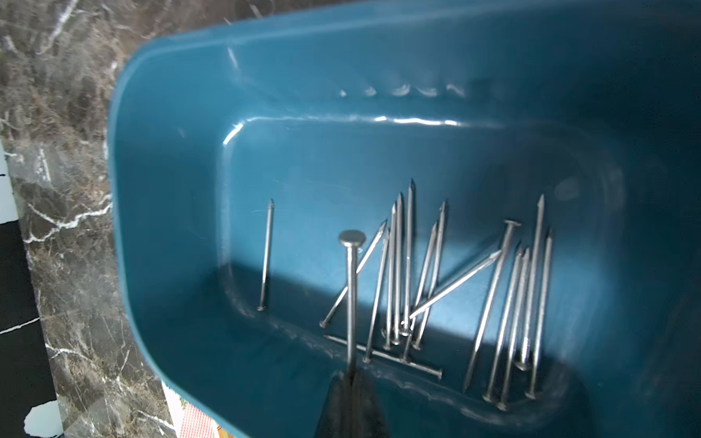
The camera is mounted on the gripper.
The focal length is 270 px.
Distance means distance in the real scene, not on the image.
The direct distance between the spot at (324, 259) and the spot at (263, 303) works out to 62 millimetres.
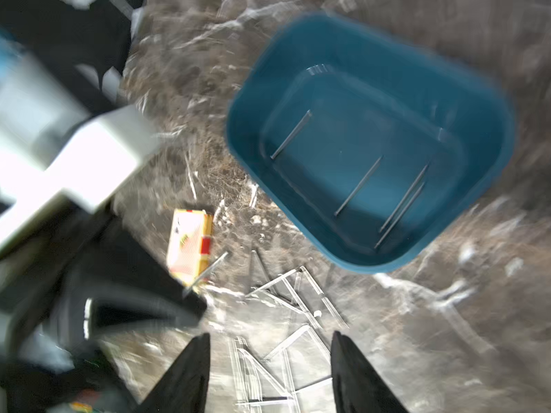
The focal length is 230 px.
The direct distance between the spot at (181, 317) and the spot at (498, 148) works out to 240 millimetres.
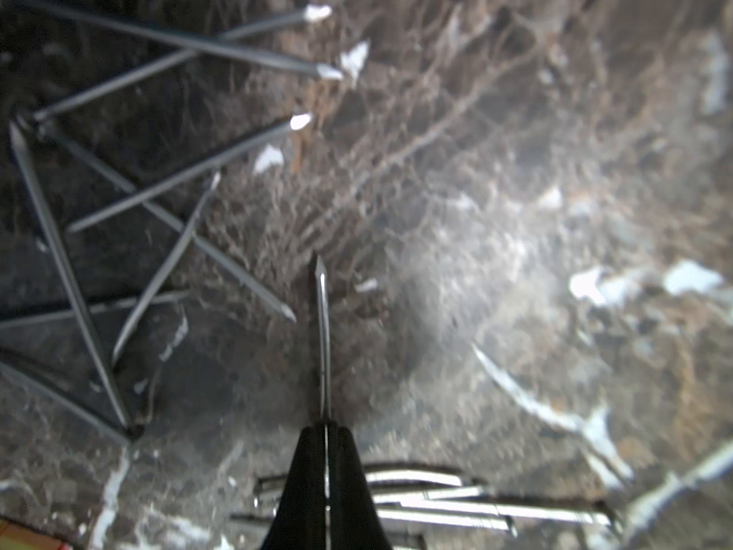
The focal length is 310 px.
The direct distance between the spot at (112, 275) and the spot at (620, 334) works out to 144 millimetres.
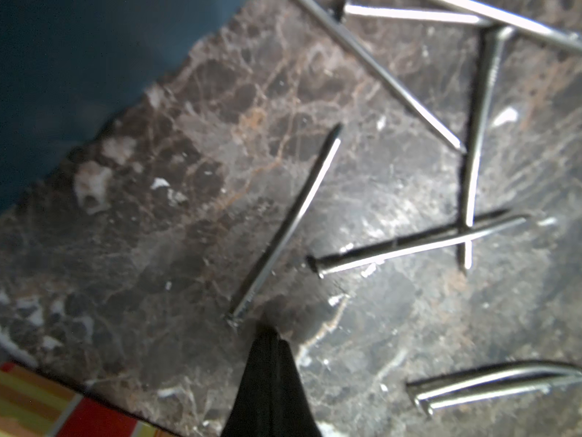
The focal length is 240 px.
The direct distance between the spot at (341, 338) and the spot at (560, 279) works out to 85 millimetres.
